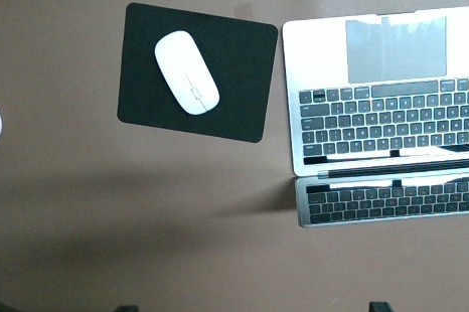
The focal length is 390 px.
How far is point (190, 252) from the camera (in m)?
0.581
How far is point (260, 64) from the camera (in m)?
0.532
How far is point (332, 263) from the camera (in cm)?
58.4
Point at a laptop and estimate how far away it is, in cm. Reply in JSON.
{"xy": [397, 96], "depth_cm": 53.5}
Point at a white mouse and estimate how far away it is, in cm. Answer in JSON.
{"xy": [182, 65], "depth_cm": 51.1}
